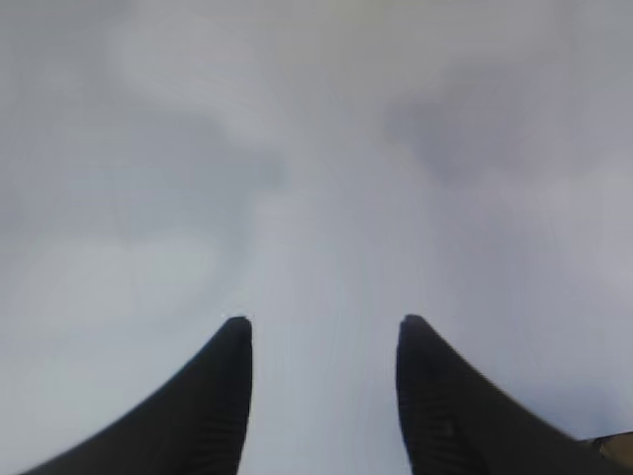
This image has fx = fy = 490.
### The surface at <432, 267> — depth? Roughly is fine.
28 centimetres

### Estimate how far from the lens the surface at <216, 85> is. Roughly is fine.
27 centimetres

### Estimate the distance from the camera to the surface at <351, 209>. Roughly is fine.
28 centimetres

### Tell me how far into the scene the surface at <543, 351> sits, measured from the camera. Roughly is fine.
29 centimetres

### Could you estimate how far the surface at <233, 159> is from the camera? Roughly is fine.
27 centimetres

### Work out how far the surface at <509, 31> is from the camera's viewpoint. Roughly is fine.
28 centimetres

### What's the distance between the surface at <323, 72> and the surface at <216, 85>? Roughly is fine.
6 centimetres

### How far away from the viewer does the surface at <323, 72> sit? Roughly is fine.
27 centimetres

